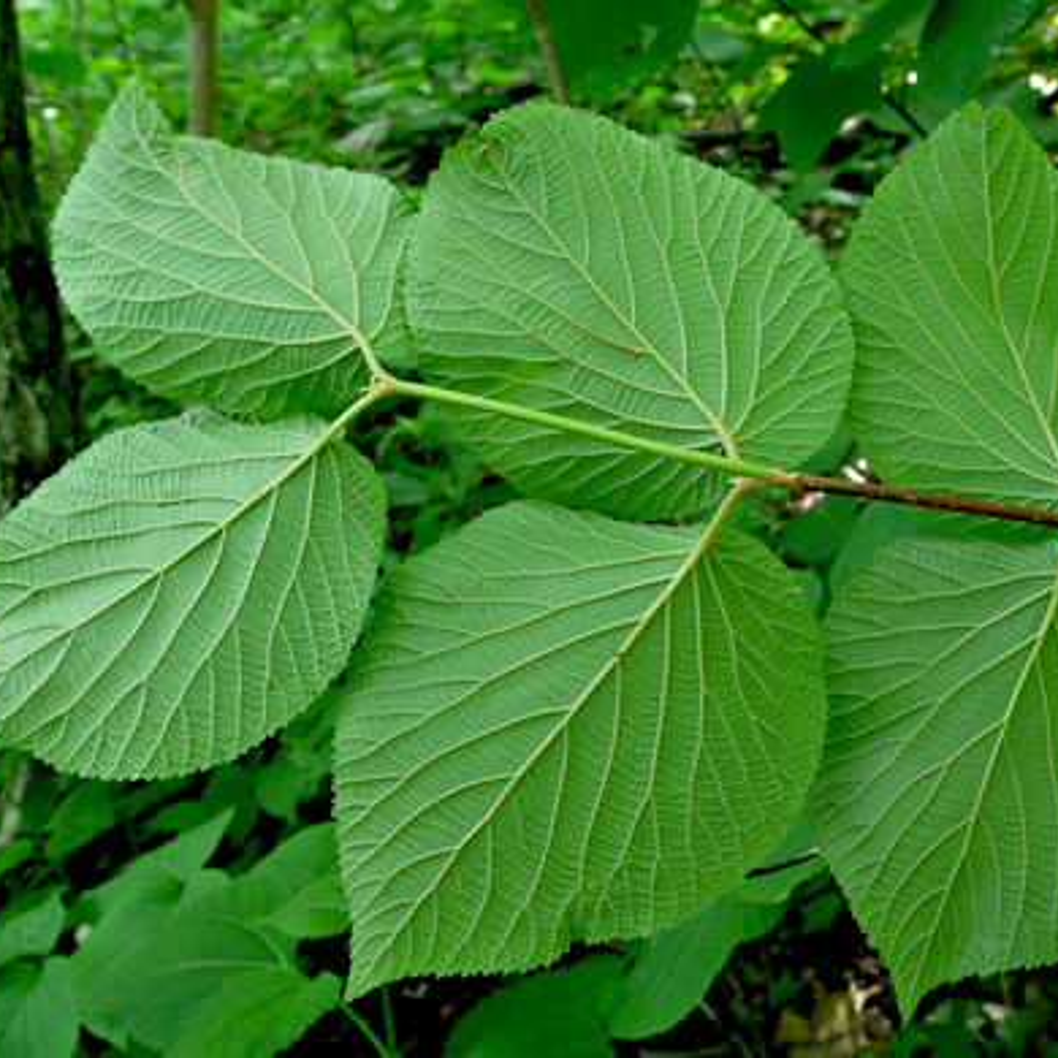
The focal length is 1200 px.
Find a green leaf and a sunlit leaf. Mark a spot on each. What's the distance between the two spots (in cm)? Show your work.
Green leaf: at (565, 736), depth: about 36.8 cm
Sunlit leaf: at (169, 598), depth: about 37.4 cm
Gap across the image: about 13.1 cm
Depth gap = 37.4 - 36.8 = 0.6 cm
Distance = sqrt(gap across the image^2 + depth gap^2) = sqrt(13.1^2 + 0.6^2) = 13.1 cm
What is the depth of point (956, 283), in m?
0.39
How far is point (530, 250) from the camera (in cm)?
37.9
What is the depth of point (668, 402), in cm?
38.7
